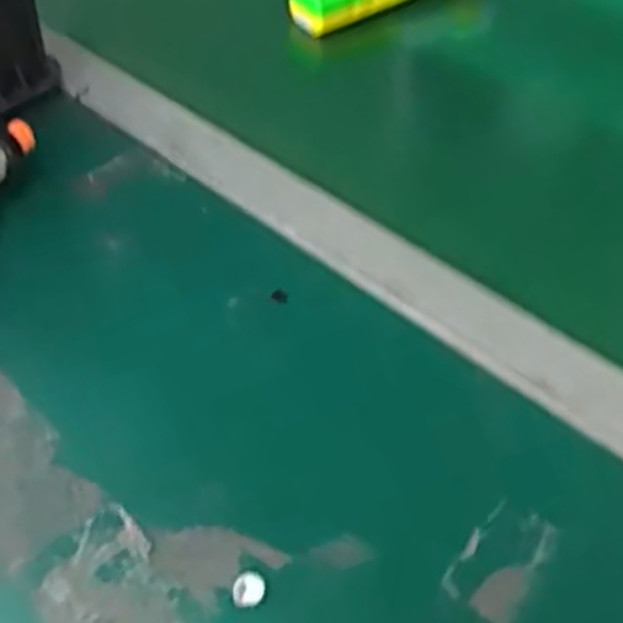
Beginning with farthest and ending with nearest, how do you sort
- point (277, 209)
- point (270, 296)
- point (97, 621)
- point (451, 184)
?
point (451, 184) > point (277, 209) > point (270, 296) > point (97, 621)

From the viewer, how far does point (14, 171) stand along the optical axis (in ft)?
1.747

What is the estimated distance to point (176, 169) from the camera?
0.558 metres

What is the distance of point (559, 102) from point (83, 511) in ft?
2.873

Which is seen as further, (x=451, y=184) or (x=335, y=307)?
(x=451, y=184)

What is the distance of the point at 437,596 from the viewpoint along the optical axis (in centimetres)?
36.1

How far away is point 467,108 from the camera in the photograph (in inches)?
44.66

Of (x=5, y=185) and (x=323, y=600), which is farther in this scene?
(x=5, y=185)

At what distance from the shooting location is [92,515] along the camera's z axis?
1.251 feet

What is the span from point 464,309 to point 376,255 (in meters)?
0.059

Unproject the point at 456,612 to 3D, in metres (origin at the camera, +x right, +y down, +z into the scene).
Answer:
(0.054, 0.114, 0.358)

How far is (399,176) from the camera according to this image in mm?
1238

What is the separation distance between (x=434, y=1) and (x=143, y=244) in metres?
0.360

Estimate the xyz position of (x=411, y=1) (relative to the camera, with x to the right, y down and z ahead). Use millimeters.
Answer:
(77, -240, 710)

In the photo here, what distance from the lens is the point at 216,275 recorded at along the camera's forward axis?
49.0 centimetres

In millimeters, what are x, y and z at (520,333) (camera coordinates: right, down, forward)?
(102, 10, 460)

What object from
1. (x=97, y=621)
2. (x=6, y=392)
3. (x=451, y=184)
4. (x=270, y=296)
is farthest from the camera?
(x=451, y=184)

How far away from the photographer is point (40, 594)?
35.7 centimetres

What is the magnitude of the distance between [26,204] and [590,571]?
1.158ft

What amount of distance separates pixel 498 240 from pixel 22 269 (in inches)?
34.68

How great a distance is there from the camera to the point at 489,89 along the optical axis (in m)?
1.102

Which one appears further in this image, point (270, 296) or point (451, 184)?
point (451, 184)

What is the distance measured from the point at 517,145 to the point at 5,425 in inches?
34.68
